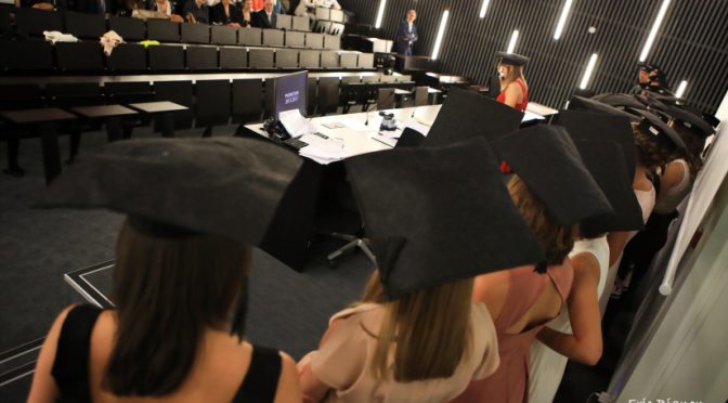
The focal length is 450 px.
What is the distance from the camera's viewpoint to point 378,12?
13031 mm

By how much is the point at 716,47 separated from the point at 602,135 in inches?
375

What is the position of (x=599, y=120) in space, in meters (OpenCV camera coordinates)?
(1.15, -0.39, 2.21)

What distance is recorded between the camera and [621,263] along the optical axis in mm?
3457

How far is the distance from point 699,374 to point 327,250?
2804mm

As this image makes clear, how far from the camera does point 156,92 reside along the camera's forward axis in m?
5.09

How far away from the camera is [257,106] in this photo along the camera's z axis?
20.4 ft

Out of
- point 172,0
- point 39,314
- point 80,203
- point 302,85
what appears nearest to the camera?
point 80,203

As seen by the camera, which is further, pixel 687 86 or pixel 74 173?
pixel 687 86

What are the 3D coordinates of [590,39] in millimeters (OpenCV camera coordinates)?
(5093, -3634, 10195)

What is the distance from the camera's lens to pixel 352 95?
7.15 m

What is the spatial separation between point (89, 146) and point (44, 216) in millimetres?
1797

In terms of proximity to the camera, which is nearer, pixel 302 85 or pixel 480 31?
pixel 302 85

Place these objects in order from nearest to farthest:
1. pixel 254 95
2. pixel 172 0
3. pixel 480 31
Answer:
1. pixel 254 95
2. pixel 172 0
3. pixel 480 31

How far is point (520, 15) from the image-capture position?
35.8 ft

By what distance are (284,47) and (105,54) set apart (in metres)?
3.73

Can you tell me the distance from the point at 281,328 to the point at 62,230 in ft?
6.47

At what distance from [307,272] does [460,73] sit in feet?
32.2

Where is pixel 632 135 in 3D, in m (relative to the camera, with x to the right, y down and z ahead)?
(1.25, -0.31, 2.12)

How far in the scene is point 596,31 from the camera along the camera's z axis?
33.1ft

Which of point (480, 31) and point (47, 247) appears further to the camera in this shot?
point (480, 31)

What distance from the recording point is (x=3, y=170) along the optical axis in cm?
418

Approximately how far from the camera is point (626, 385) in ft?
6.81
